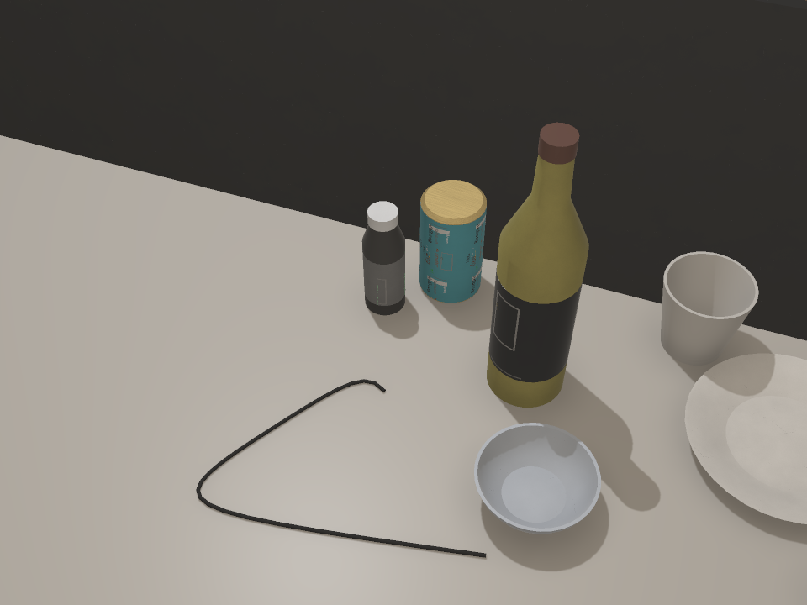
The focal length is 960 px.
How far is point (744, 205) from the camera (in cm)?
133.3
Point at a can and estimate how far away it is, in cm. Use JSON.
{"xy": [451, 240], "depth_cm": 95.2}
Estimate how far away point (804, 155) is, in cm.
124.6
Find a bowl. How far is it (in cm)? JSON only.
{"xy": [537, 477], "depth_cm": 87.6}
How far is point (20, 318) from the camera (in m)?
1.014
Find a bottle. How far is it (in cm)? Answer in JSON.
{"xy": [539, 280], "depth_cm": 80.2}
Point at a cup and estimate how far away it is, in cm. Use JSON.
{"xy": [705, 295], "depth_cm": 98.2}
